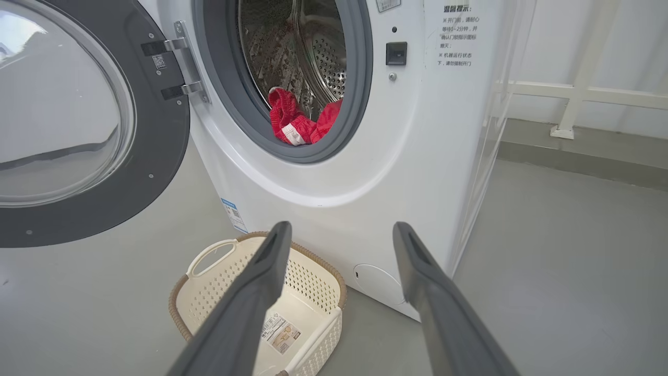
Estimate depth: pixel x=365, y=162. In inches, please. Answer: About 14.6 inches.
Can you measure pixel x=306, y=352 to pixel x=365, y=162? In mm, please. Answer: About 275 millimetres.
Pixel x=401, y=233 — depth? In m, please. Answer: About 0.097 metres.
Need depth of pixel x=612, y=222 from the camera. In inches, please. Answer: About 26.5 inches.
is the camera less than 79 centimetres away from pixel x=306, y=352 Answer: Yes.
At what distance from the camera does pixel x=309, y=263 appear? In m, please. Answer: About 0.510 metres.
